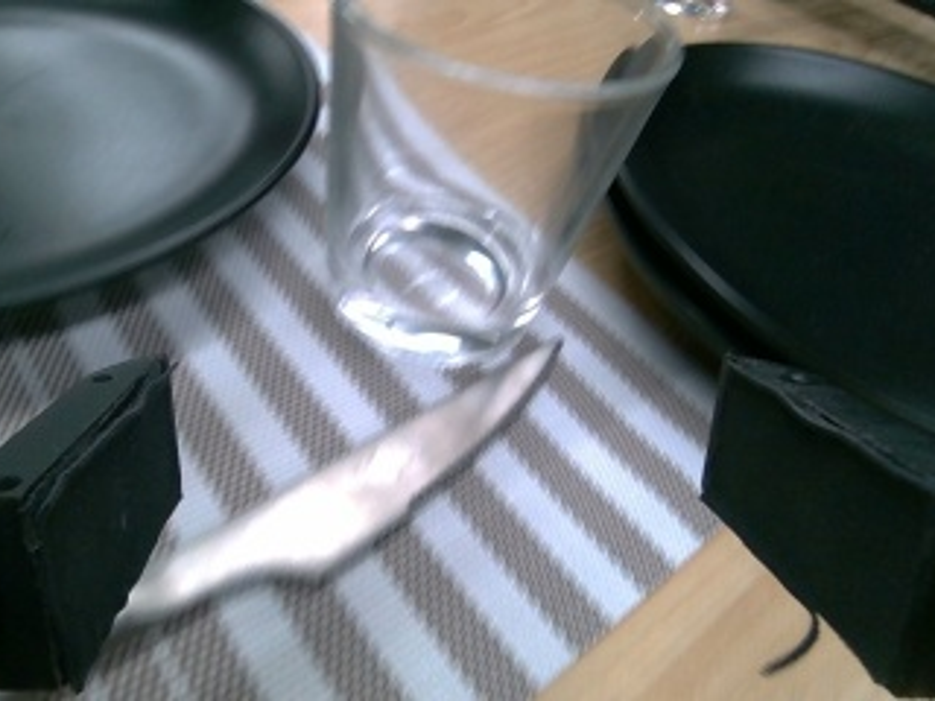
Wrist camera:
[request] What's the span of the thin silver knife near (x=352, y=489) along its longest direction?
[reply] 10.2 cm
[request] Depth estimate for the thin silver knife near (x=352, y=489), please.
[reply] 14.7 cm
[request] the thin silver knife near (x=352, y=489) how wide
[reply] 2.0 cm
